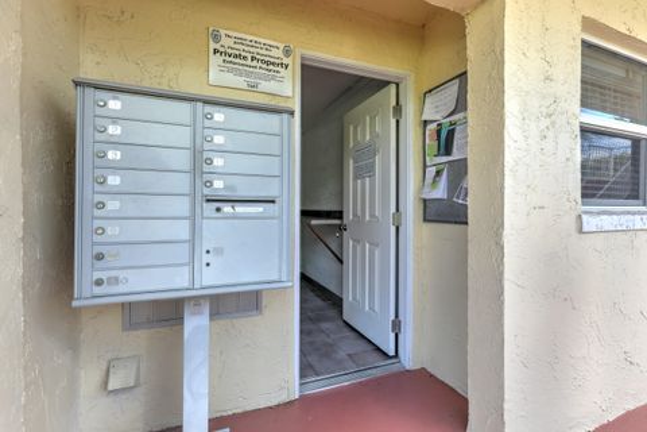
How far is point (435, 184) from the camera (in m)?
1.962
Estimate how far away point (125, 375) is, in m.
1.420
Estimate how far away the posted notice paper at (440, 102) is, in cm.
192.2
